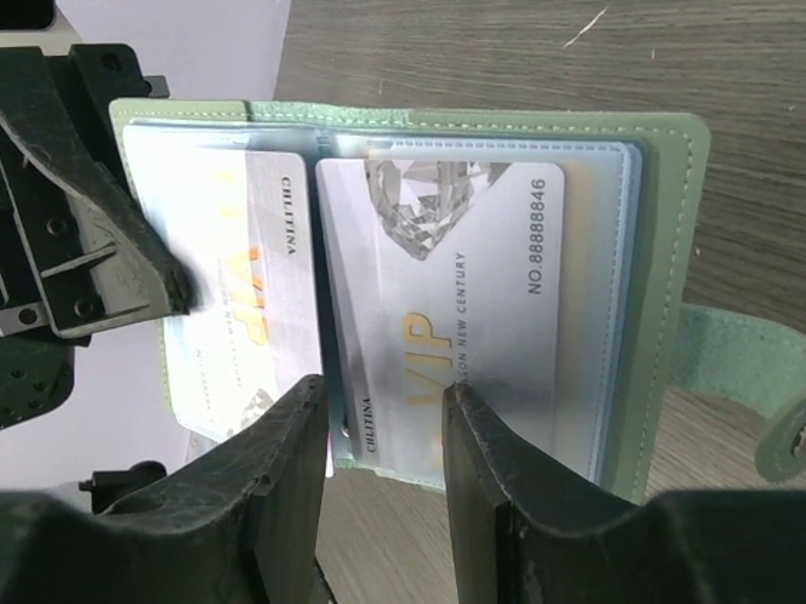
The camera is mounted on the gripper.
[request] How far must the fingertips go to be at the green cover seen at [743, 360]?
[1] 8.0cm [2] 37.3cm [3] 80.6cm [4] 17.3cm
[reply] [1]
